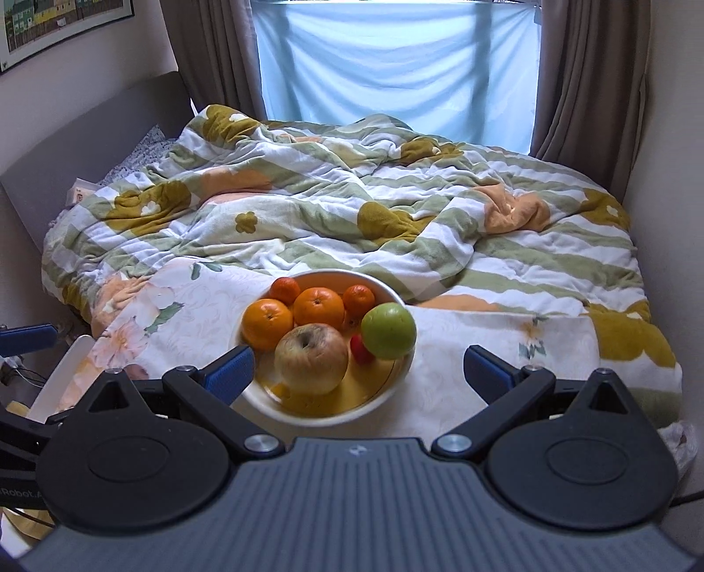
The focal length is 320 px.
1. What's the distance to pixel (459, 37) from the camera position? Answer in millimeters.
Approximately 1041 mm
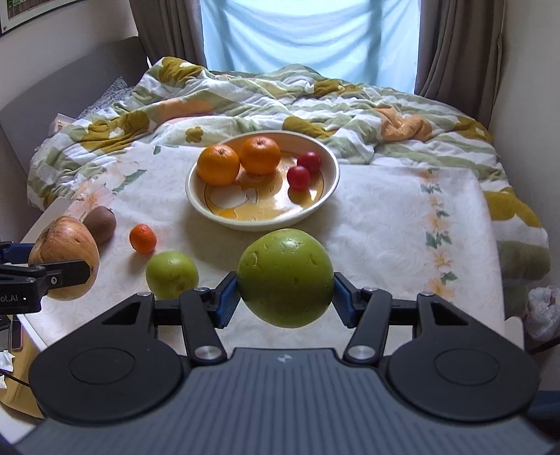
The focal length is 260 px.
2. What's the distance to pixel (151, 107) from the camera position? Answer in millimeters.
Approximately 900 mm
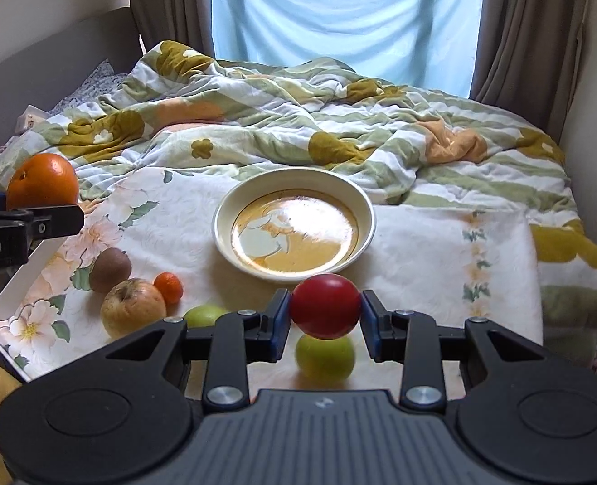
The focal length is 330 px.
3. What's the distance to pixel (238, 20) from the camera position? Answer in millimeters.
Approximately 1409 mm
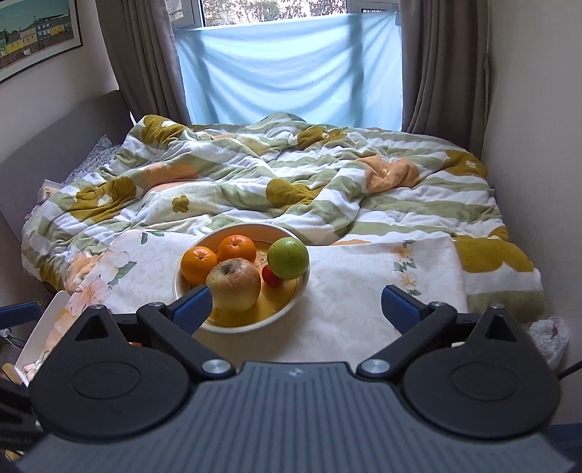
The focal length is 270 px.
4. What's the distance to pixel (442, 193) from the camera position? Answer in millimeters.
Approximately 773 mm
